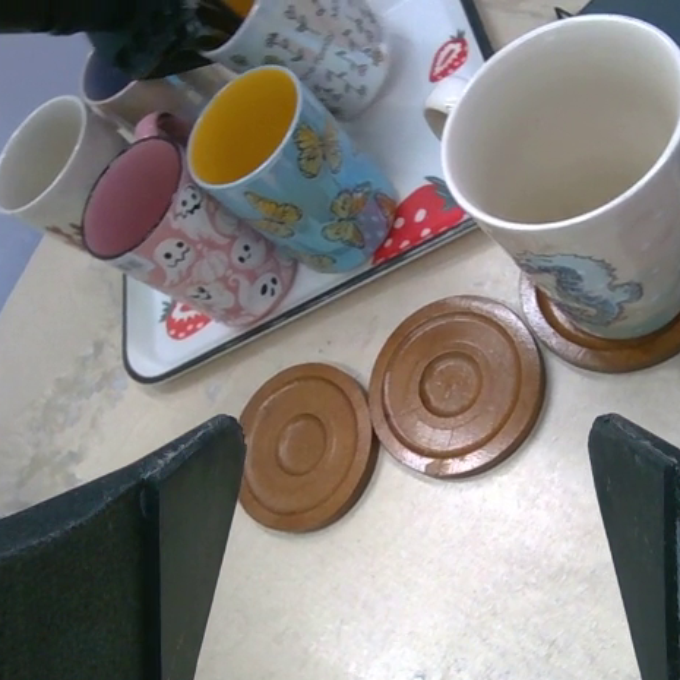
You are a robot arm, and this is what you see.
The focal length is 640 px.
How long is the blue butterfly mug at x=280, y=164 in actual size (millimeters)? about 136 millimetres
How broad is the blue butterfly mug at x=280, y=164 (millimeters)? about 77 millimetres
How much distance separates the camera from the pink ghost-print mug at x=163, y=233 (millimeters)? about 369 millimetres
